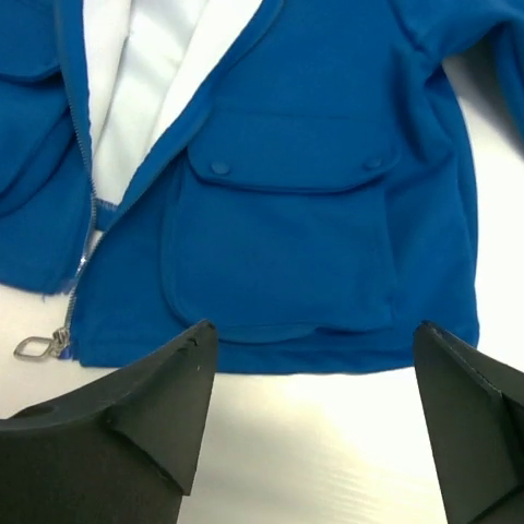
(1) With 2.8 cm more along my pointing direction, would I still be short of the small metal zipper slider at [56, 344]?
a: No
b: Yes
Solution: b
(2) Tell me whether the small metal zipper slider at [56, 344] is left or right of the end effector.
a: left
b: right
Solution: a
